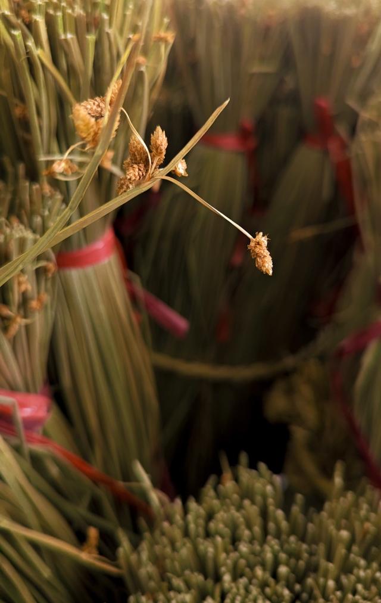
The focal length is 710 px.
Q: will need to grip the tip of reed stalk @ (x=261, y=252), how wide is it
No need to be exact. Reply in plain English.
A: Around 6 millimeters across.
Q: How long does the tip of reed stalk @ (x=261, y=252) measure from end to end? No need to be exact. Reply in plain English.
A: close to 15 millimeters
